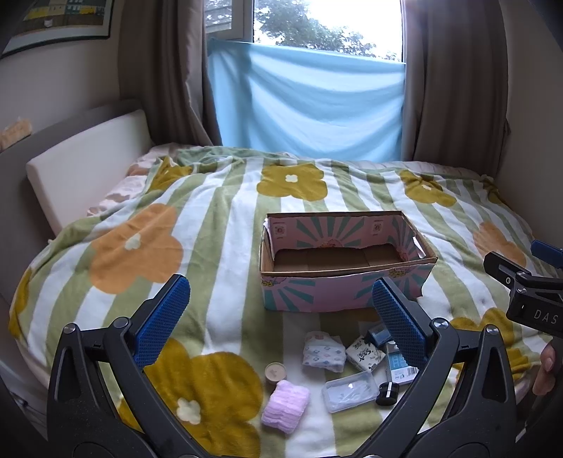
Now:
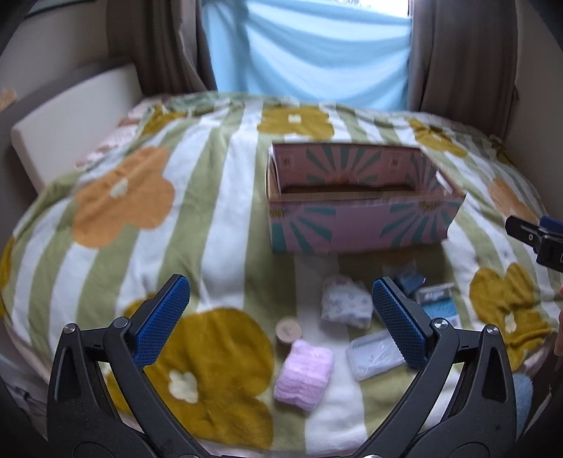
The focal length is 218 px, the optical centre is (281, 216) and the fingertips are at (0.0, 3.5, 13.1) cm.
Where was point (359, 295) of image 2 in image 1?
[334, 347]
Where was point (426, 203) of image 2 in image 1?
[396, 271]
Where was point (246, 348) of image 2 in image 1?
[240, 384]
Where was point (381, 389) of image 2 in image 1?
[350, 421]
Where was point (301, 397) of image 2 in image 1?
[282, 422]
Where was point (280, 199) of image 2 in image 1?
[271, 269]
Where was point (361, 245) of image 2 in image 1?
[339, 306]
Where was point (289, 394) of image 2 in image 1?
[272, 419]
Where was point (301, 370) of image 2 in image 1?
[282, 402]
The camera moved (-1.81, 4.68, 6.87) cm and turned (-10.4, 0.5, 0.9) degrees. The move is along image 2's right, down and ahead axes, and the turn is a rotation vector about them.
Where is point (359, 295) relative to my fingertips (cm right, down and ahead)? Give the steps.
Match in image 1: (334, 347)
Lens distortion: too large to triangulate
Estimated depth ≈ 25.4 cm
Right of the camera ≈ 9.9 cm
Down from the camera ≈ 10.1 cm
Offset = (right, down, depth) - fingertips = (9.9, 10.1, 25.4) - (0.0, 3.5, 13.1) = (9.9, 6.6, 12.3) cm
Is that point where the fingertips would close? no
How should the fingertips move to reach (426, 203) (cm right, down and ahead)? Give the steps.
Match in image 1: (396, 271)
Lens distortion: too large to triangulate
Estimated depth ≈ 25.8 cm
Right of the camera ≈ 20.4 cm
Down from the camera ≈ -1.8 cm
Offset = (right, down, depth) - fingertips = (20.4, -1.8, 25.8) - (0.0, 3.5, 13.1) = (20.4, -5.3, 12.7) cm
Is that point where the fingertips would close? no
